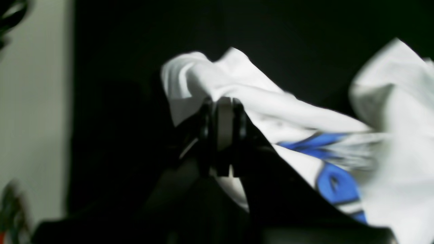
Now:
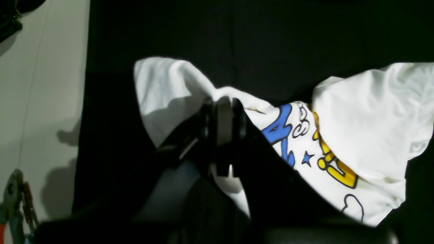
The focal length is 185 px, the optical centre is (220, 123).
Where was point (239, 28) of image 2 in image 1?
[237, 23]
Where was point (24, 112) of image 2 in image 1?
[16, 121]
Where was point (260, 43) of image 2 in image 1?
[260, 38]
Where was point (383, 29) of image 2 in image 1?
[398, 15]
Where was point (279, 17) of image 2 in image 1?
[281, 9]
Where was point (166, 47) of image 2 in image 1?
[160, 48]
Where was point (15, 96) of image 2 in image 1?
[7, 105]
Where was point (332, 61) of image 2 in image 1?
[342, 53]
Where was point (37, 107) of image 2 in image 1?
[28, 116]
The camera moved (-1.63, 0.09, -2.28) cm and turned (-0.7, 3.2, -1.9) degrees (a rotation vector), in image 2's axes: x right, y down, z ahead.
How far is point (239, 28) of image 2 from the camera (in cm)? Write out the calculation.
Match in image 1: (237, 23)
Lens distortion: small
With the camera's turn undone = (237, 23) rotated by (0.7, -3.2, 1.9) degrees = (230, 21)
Shift in x = 230 - 239 = -9 px, too small to triangulate
Depth by eye ~ 32.5 cm
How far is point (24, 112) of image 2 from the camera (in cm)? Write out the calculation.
Match in image 1: (16, 121)
Lens distortion: too large to triangulate
Depth by eye ~ 24.9 cm
